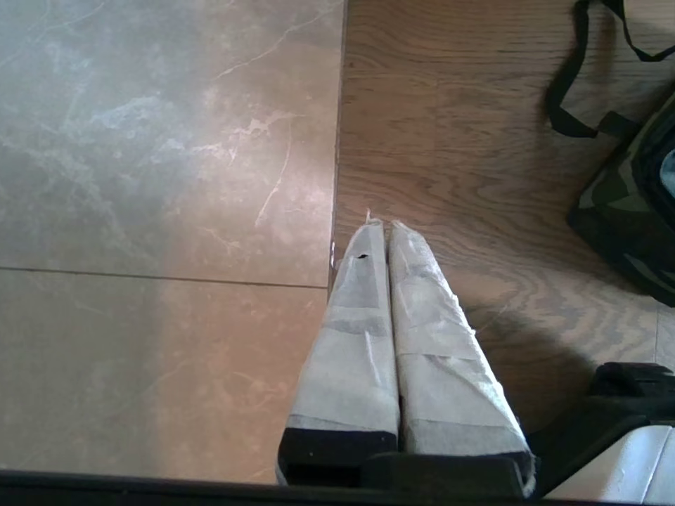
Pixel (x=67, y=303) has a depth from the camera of 23 in.
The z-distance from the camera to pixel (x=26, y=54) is 24 in.
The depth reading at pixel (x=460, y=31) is 23 in.
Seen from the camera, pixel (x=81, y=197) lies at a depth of 23 in.
